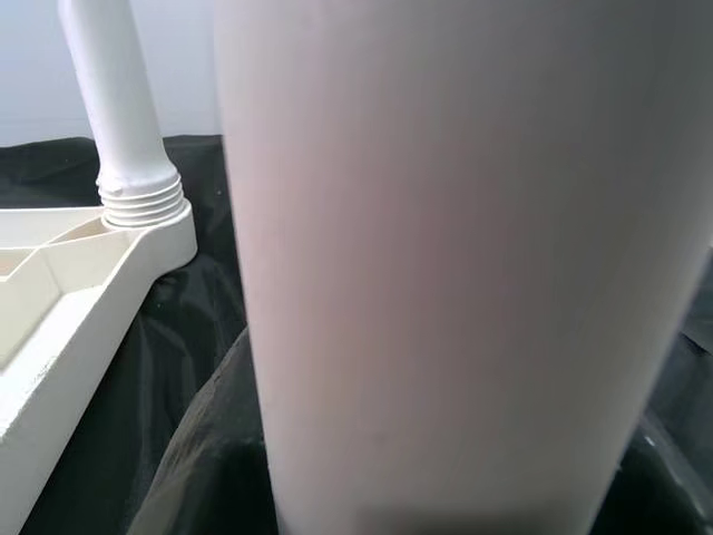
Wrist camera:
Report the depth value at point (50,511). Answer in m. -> It's 0.155 m away.
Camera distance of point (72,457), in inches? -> Its depth is about 6.7 in.
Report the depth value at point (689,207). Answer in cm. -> Looks like 4.3 cm.
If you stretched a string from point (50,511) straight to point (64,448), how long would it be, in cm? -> Just about 2.8 cm.
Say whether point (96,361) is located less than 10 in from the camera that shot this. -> Yes
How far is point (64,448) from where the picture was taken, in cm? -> Close to 17.8 cm.
